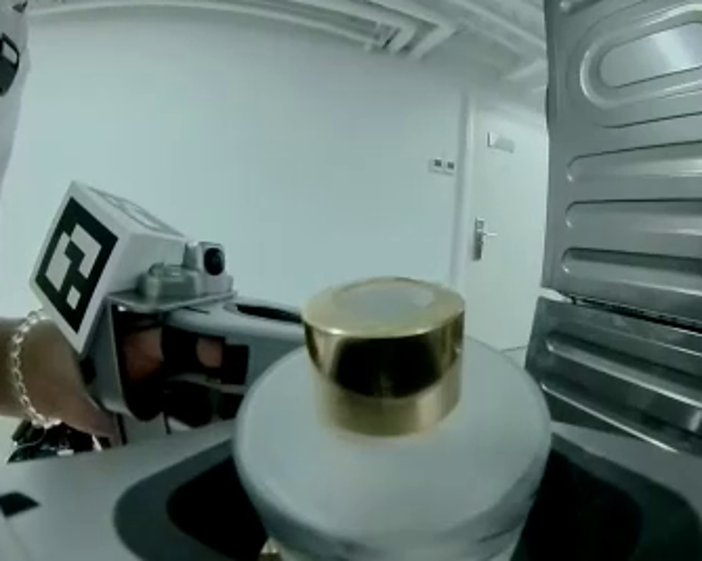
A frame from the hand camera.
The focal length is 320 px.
**Question:** What's the as-the-crow-flies distance from point (530,129) to point (370,66)? Answer in m.
**Answer:** That's roughly 1.51 meters.

**Question:** Need depth of point (530,129) from the camera. Answer in m.
**Answer:** About 2.32 meters from the camera.

**Question:** Tell me if point (370,66) is nearer to the camera than 1.4 meters. True or false?
**Answer:** false

**Question:** So how far away from us is point (228,387) in this picture? Answer in m.
**Answer:** Somewhere near 0.15 meters.

**Question:** How far is point (490,97) from me, looking through this camera? Answer in m.
**Answer:** 2.16 meters or so.

**Question:** Point (490,97) is how far from point (228,387)? Answer in m.
**Answer:** Approximately 2.77 meters.

**Question:** Find the distance between point (318,175) and point (341,59). Answer in m.
**Answer:** Close to 0.78 meters.

